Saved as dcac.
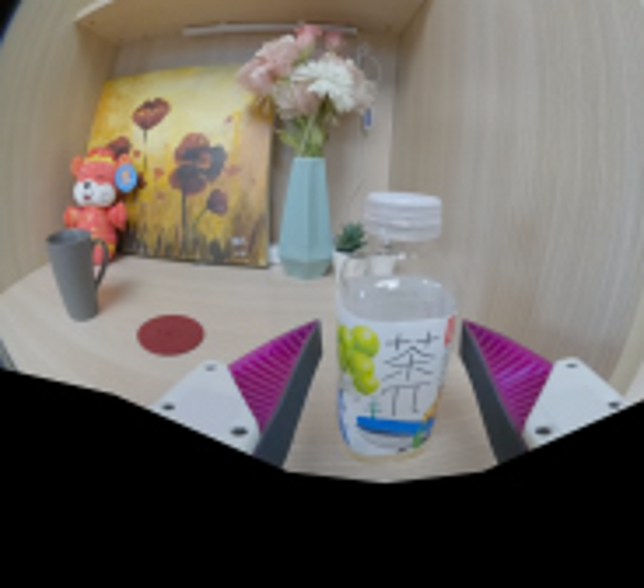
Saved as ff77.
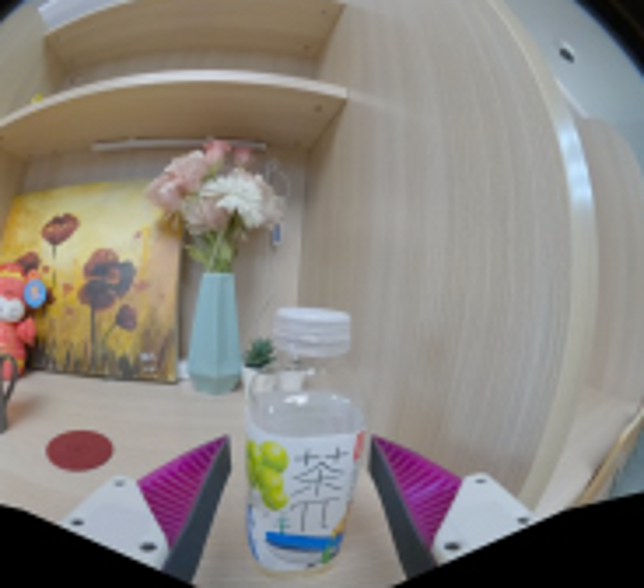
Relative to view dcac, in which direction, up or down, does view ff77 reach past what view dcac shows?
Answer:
Up.
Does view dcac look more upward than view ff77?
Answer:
No.
